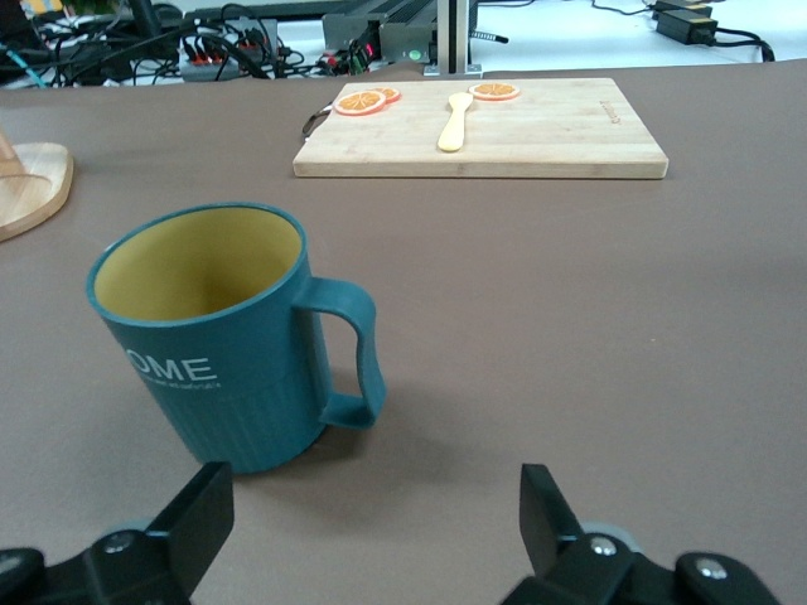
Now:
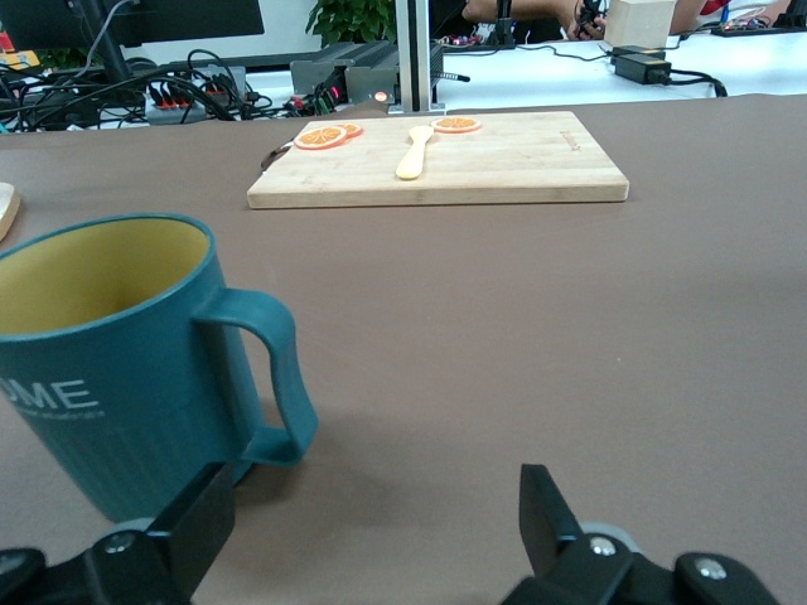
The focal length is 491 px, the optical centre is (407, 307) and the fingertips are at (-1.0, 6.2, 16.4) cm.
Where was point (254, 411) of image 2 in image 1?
[327, 380]
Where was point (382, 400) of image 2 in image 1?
[436, 370]
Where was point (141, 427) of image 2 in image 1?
[248, 396]
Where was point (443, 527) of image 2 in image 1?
[495, 485]
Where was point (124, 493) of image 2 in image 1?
[227, 448]
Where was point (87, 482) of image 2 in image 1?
[196, 438]
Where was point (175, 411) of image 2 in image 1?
[274, 383]
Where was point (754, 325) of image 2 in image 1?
[784, 311]
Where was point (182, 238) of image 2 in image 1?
[273, 230]
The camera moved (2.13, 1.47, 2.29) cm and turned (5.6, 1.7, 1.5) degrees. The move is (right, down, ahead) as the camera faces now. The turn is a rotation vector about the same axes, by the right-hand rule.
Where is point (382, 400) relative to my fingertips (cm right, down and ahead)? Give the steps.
In image 1: (436, 370)
Lens distortion: small
Corrected for the turn = (436, 370) rotated by (-5.6, -1.7, -1.5) degrees = (424, 419)
Parallax in x = 424 − 382 = 42 px
Pixels from centre = 424 − 407 = 17 px
Depth = (focal length × move right − pixels from centre × move ahead) / parallax = (491 × 2.13 − 17 × 2.29) / 42 = (1045.83 − 38.93) / 42 = 1006.9 / 42 = 24.0 cm
Right of the camera = (x − centre x) × depth / focal length = (382 − 407) × 24.0 / 491 = -1.2 cm
Down from the camera = (y − centre y) × depth / focal length = (400 − 307) × 24.0 / 491 = 4.5 cm
From the fingertips = (right, down, depth) − fingertips = (-1.2, 4.5, 24.0) − (-1.0, 6.2, 16.4) = (-0.2, -1.7, 7.6) cm
Between the fingers? no
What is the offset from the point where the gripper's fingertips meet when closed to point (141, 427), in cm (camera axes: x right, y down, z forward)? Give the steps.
In image 1: (248, 396)
Lens distortion: small
Corrected for the turn = (248, 396) rotated by (-5.6, -1.7, -1.5) degrees = (231, 452)
Parallax in x = 231 − 141 = 90 px
Pixels from centre = 231 − 407 = -176 px
Depth = (focal length × move right − pixels from centre × move ahead) / parallax = (491 × 2.13 − (-176) × 2.29) / 90 = (1045.83 − (-403.04)) / 90 = 1448.87 / 90 = 16.1 cm
Right of the camera = (x − centre x) × depth / focal length = (141 − 407) × 16.1 / 491 = -8.7 cm
Down from the camera = (y − centre y) × depth / focal length = (427 − 307) × 16.1 / 491 = 3.9 cm
From the fingertips = (right, down, depth) − fingertips = (-8.7, 3.9, 16.1) − (-1.0, 6.2, 16.4) = (-7.7, -2.3, -0.3) cm
Between the fingers? no
